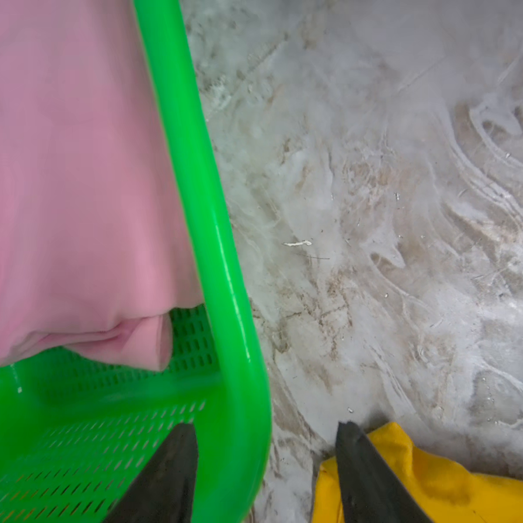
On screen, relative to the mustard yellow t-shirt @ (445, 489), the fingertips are higher.
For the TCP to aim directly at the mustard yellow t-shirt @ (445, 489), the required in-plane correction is 95 mm right and 83 mm down.
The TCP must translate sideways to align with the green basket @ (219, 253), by 19 mm left.
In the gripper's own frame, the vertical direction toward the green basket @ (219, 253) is up.
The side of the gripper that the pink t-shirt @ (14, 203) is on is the left.
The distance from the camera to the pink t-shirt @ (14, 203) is 179 mm.
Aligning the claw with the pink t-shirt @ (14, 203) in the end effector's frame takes 157 mm left and 40 mm up.
